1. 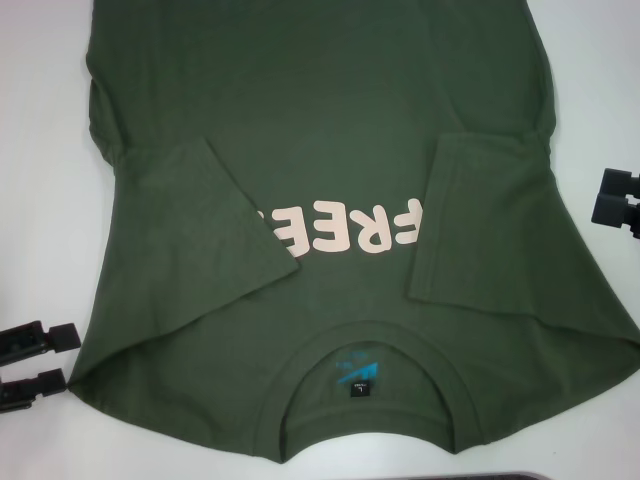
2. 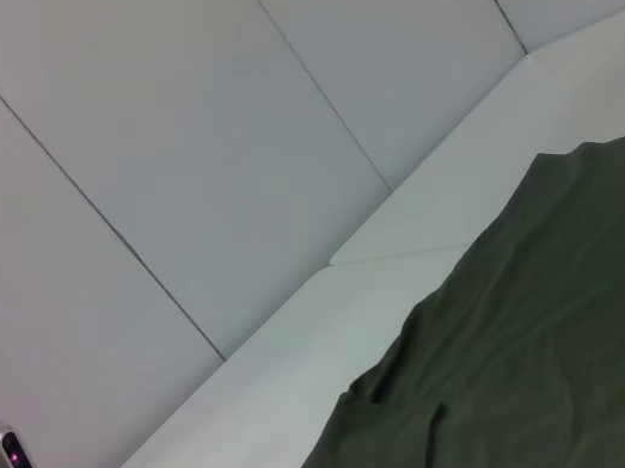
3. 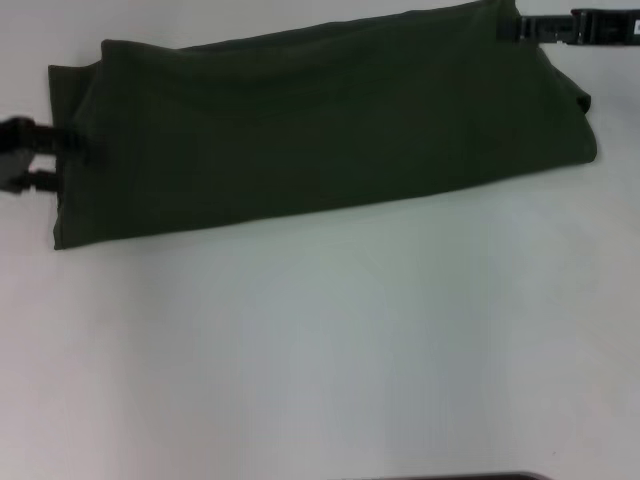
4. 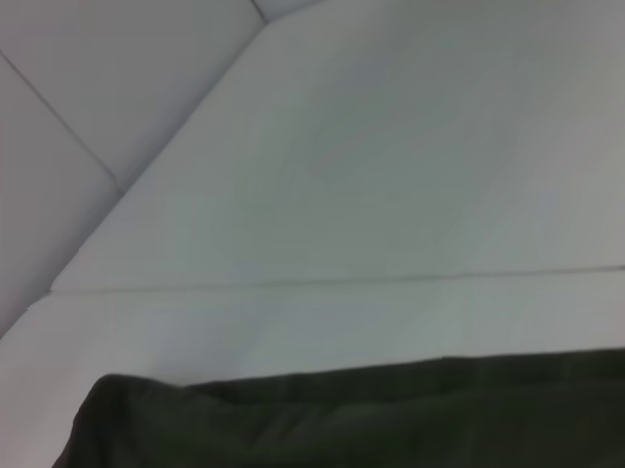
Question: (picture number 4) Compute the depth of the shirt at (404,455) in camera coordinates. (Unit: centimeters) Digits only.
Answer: 38.7

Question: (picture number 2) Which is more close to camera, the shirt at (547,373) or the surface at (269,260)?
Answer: shirt at (547,373)

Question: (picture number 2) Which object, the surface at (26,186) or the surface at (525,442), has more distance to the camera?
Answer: surface at (26,186)

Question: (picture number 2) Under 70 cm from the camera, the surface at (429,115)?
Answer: no

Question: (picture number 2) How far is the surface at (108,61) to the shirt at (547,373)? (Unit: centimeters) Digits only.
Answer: 69.4

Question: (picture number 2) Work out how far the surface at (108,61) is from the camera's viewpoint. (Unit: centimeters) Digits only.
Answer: 94.4

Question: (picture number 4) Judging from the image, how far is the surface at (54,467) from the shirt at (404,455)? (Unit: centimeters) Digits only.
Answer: 28.9

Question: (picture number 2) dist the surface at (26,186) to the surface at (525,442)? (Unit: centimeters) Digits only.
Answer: 67.1

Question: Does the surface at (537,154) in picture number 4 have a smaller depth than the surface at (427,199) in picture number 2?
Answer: yes

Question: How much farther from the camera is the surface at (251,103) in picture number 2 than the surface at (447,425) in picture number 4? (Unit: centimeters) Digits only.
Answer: 65.5

